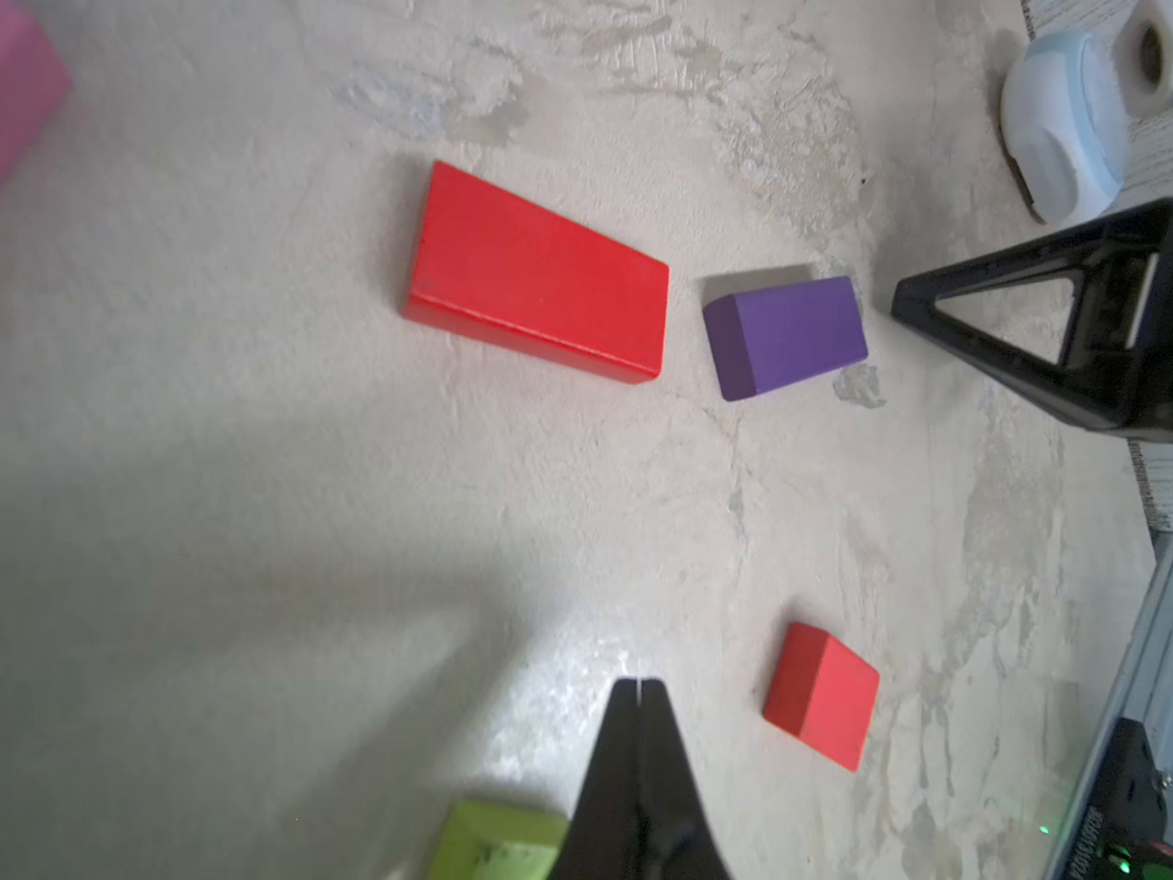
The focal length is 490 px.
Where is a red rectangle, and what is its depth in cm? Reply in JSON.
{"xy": [534, 273], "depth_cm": 10.5}
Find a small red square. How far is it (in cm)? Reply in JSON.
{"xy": [820, 697], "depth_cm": 14.7}
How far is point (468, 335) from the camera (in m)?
0.11
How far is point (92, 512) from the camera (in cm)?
7.6
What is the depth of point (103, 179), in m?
0.08
